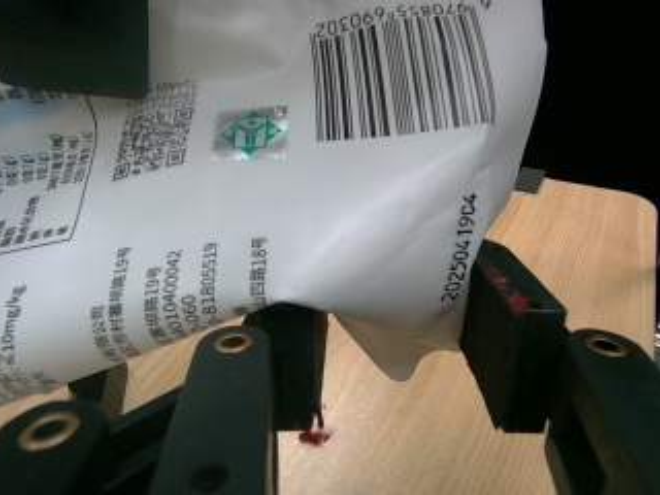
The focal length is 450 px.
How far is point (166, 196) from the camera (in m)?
0.071
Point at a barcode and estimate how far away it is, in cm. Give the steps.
Position in the image: (401, 73)
Edges: (316, 84), (488, 64)
Span in the image = sqrt((488 - 316)^2 + (84 - 64)^2) = 173 px
Actual span: about 2.6 cm
Depth = focal length * actual span / span in the image = 450 * 2.6 / 173 = 6.8 cm
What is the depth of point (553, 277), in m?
0.271
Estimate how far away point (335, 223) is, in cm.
6.6
